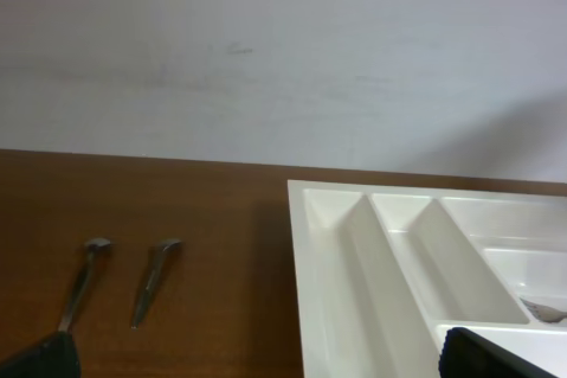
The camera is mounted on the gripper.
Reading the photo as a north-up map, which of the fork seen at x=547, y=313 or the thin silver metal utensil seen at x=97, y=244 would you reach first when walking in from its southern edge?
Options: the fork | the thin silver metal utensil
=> the fork
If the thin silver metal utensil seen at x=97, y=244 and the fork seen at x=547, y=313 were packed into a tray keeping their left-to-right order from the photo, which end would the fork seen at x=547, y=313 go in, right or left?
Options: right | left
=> right
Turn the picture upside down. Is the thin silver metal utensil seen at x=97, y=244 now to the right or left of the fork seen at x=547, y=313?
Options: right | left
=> right
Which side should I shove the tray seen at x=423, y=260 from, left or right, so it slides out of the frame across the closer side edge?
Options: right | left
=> left
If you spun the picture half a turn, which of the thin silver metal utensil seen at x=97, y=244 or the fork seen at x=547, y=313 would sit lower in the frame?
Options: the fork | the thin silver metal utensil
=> the thin silver metal utensil
